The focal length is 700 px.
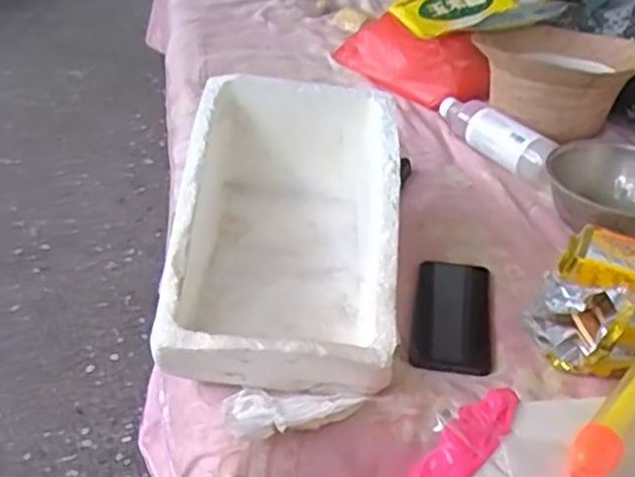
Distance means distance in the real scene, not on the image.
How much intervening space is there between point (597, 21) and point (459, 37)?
25.2cm

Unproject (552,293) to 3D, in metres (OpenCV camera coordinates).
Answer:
(0.227, 0.053, 0.692)

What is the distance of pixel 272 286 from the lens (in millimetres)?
714

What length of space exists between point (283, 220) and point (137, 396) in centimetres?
51.0

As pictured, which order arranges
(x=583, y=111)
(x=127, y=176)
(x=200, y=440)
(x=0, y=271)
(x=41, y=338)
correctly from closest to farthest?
(x=200, y=440)
(x=583, y=111)
(x=41, y=338)
(x=0, y=271)
(x=127, y=176)

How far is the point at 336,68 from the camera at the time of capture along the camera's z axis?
1.280 metres

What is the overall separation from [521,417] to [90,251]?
1.099 metres

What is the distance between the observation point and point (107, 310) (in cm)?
132.4

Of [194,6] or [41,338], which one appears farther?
[194,6]

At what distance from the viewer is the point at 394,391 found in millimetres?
633

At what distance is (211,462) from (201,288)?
0.596 ft

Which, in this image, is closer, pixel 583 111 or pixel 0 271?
pixel 583 111

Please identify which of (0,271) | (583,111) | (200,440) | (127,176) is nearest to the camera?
(200,440)

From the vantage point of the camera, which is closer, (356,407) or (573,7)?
(356,407)

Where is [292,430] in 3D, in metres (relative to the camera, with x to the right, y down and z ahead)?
(-0.020, 0.158, 0.578)

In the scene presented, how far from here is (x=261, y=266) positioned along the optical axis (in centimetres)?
74.6

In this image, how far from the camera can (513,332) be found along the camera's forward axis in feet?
2.308

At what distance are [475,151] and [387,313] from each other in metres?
0.466

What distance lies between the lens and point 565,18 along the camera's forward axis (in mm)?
1211

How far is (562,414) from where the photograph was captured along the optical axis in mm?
566

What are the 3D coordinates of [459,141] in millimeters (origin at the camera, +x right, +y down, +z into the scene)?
(209, -143, 1049)

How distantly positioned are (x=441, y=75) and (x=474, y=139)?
6.92 inches

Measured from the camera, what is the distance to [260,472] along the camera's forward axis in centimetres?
56.8
